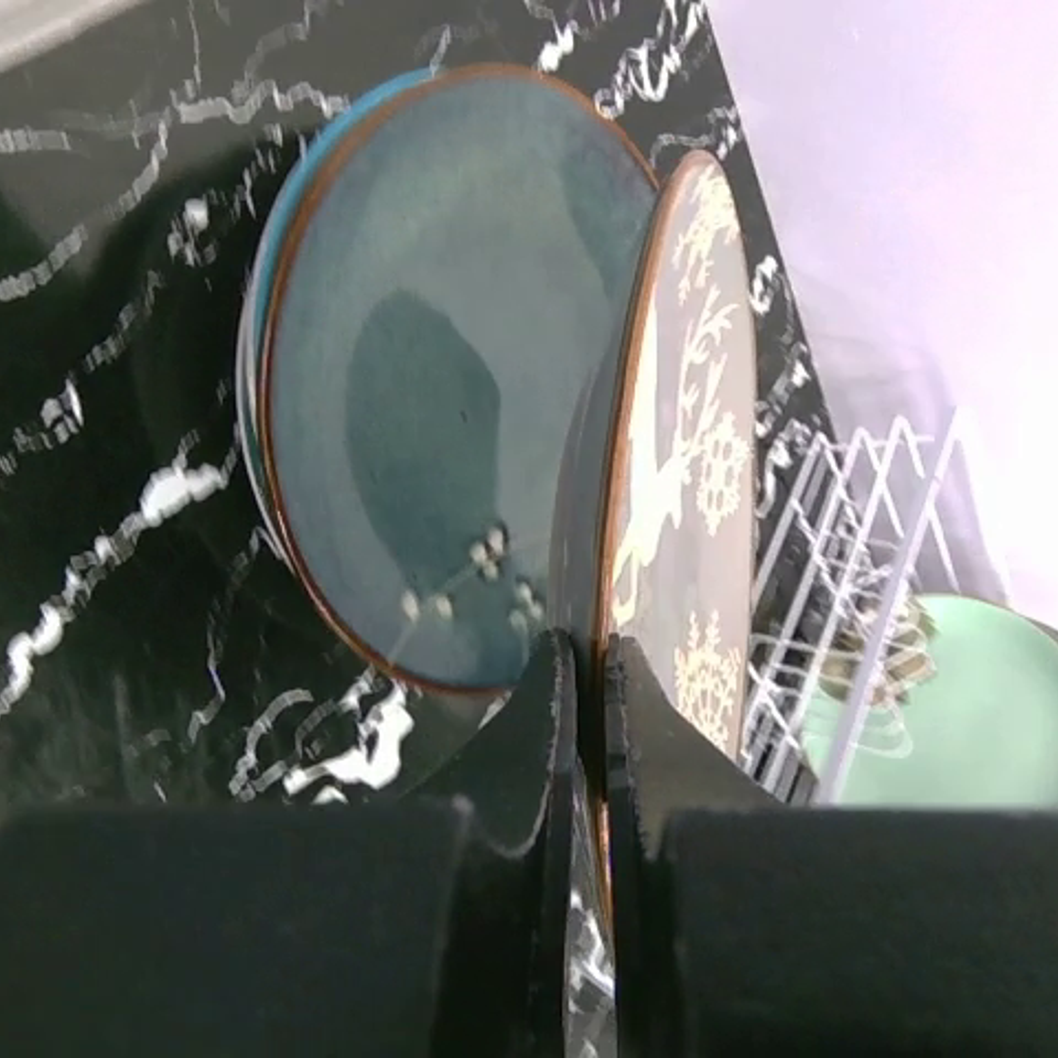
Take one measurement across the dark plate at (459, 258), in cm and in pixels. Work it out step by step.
Real span ≈ 18.4 cm
Edge pixels: (354, 644), (510, 67)
Span in pixels = √((510 - 354)² + (644 - 67)²) = 598 px
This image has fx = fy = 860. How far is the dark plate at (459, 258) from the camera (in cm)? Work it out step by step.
Depth = focal length × real span / span in pixels = 860 × 18.4 / 598 = 26.5 cm
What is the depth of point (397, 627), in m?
0.276
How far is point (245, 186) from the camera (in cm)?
27.3
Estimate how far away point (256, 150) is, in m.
0.275
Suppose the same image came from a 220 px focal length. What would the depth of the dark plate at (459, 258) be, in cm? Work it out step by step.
Depth = focal length × real span / span in pixels = 220 × 18.4 / 598 = 6.8 cm
